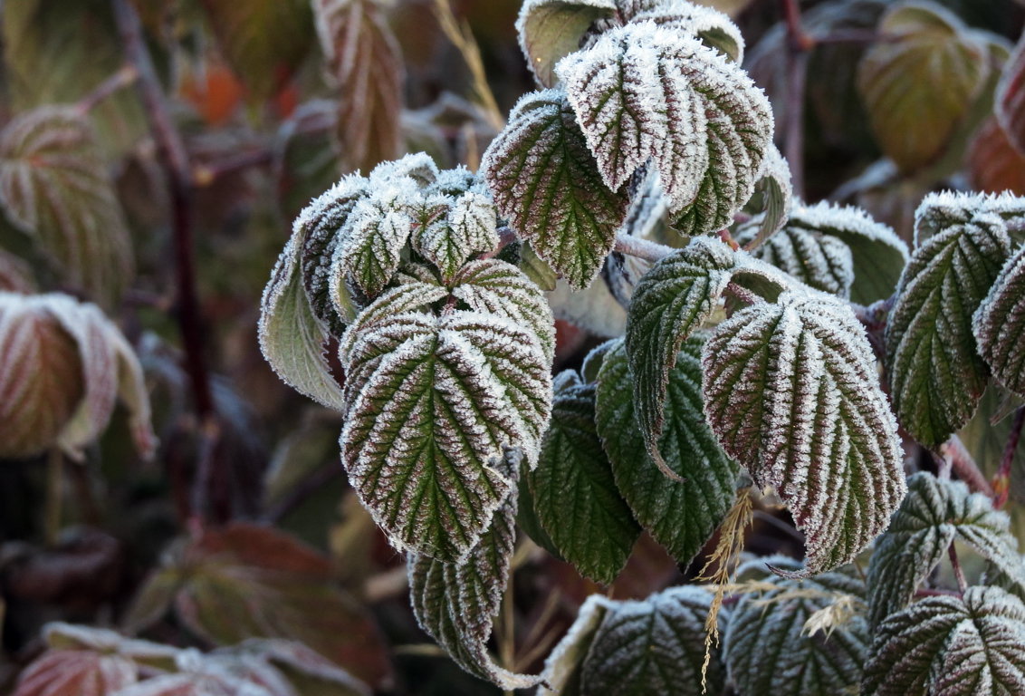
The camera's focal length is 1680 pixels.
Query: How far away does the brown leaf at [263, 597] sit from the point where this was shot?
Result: Close to 52.3cm.
